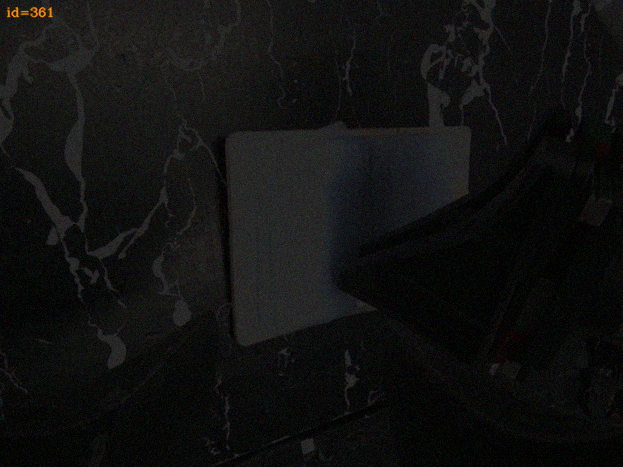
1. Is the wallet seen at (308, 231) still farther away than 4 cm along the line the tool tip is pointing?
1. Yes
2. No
1
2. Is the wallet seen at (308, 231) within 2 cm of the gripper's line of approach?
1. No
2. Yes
1
